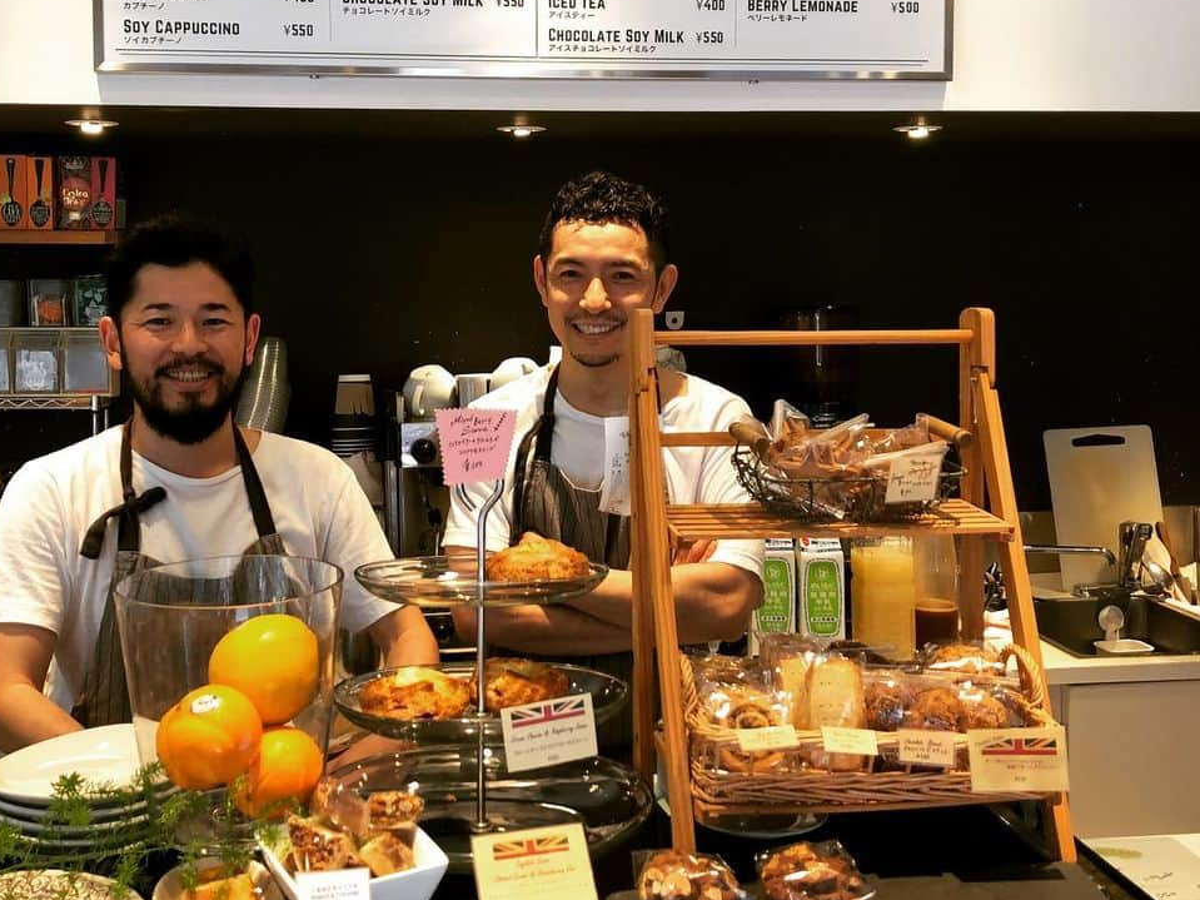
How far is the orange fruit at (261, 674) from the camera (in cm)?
123.7
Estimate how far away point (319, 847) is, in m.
1.13
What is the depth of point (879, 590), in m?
3.01
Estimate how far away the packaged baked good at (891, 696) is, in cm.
133.8
